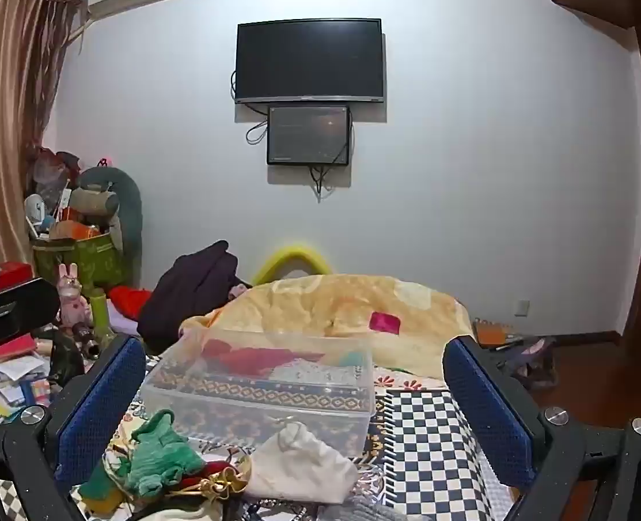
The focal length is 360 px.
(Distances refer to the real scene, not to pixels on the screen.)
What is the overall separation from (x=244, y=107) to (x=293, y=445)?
1710mm

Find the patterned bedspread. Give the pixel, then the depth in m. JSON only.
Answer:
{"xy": [442, 430], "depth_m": 0.392}

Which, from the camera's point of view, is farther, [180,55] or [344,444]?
[180,55]

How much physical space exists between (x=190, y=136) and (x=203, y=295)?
1089 millimetres

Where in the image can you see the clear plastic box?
(269,388)

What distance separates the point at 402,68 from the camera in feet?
5.100

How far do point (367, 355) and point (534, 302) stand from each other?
5.876 ft

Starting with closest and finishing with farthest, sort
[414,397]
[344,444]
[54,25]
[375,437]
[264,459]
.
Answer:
[264,459], [344,444], [375,437], [414,397], [54,25]

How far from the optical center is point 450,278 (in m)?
1.800

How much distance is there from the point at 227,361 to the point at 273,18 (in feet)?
5.761

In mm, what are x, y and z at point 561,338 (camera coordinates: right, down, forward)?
(1502, 495, 1803)

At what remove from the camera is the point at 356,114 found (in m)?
1.640

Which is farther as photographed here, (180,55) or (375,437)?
(180,55)

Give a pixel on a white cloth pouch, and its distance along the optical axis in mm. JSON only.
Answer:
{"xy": [303, 465], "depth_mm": 299}

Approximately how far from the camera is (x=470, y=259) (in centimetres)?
176.5

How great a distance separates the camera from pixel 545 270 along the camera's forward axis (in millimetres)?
1734

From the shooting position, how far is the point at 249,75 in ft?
5.145

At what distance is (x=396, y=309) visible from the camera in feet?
3.240

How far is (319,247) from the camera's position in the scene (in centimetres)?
182.7

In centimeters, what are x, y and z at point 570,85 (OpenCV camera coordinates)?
(143.4, -94.1, 145.3)
